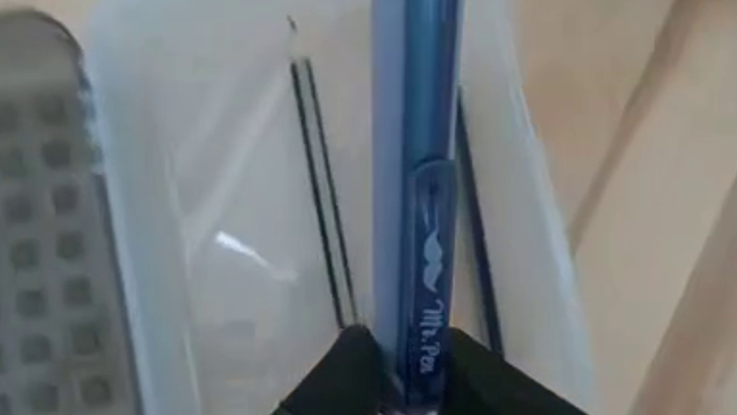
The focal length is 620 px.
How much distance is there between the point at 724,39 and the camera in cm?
24.0

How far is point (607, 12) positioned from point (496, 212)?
0.286 ft

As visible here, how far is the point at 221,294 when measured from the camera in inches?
8.47

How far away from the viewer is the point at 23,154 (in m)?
0.218

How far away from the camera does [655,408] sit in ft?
0.721

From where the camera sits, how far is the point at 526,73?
0.770ft

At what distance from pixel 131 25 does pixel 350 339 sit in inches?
7.02

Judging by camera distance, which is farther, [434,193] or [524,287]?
[524,287]

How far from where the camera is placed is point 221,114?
22.5 cm

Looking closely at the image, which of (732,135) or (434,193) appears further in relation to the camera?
(732,135)

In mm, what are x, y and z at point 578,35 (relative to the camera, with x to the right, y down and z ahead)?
(78, -64, 238)

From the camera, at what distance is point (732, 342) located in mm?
224

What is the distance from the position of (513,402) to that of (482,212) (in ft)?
0.508

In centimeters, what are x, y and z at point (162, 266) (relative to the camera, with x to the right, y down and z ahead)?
(-7.2, 2.0, 21.3)

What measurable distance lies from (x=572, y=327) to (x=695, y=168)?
2.95 inches

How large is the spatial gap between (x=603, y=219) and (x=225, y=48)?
5.95 inches

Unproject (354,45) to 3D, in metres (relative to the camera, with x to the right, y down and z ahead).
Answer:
(-0.005, -0.059, 0.232)

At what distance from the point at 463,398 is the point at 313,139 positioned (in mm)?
153

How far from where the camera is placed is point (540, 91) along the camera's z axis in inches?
9.22

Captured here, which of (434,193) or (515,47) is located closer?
(434,193)

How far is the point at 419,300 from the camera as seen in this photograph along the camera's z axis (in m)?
0.088
